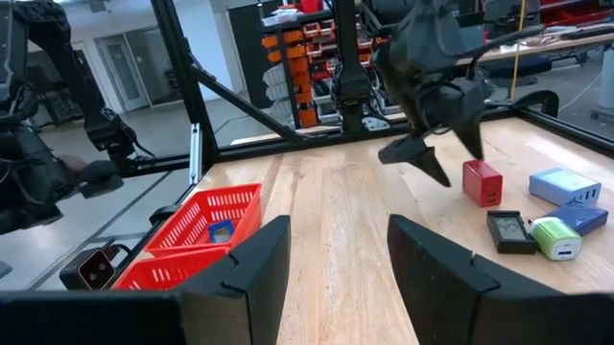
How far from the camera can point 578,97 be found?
112.97 inches

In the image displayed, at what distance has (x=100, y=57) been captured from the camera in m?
4.685

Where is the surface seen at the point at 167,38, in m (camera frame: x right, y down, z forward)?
(-0.295, -0.284, 0.647)

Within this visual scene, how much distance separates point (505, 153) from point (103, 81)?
5653mm

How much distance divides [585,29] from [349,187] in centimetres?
267.9

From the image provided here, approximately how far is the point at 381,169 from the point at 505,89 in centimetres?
271.5

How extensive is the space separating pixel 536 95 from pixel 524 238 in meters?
0.505

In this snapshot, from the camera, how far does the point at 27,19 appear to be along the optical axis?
532mm

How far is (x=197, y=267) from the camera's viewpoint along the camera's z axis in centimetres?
33.9

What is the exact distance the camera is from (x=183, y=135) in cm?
349.1

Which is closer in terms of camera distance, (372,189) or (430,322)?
(430,322)

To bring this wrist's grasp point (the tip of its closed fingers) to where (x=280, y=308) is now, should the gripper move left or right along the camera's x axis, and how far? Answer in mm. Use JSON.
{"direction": "left", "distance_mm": 18}

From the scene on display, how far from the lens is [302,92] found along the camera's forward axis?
2646mm

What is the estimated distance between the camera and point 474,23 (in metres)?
2.015

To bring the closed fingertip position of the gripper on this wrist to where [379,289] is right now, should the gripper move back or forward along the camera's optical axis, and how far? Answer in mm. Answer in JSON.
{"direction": "forward", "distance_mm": 208}

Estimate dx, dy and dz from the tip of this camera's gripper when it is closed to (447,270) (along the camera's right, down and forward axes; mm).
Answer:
(20, 3, -42)

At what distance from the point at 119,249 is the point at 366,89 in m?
0.552

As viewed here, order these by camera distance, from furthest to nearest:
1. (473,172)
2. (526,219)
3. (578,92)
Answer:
(578,92) → (473,172) → (526,219)

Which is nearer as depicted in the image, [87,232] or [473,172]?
[473,172]

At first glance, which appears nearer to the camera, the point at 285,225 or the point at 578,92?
the point at 285,225

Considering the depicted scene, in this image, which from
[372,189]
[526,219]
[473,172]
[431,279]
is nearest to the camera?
[431,279]

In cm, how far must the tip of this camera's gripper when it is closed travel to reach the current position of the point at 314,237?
32.0

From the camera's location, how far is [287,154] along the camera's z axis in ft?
2.425

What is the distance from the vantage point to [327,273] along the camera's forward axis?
0.353 m

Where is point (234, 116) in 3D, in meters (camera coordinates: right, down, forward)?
(-0.991, -0.775, 4.168)

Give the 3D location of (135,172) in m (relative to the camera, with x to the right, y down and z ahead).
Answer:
(-0.447, -0.003, 0.801)

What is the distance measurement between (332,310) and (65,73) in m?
0.716
